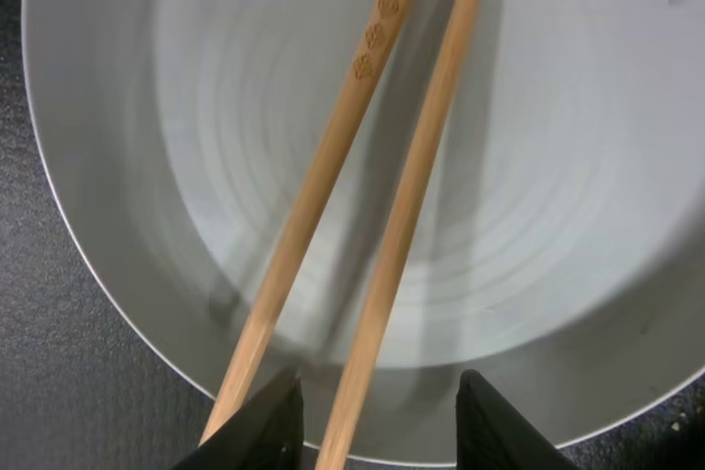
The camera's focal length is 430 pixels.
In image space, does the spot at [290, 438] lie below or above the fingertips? below
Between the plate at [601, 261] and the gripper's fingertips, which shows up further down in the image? the gripper's fingertips
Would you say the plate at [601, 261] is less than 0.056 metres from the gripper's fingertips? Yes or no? no
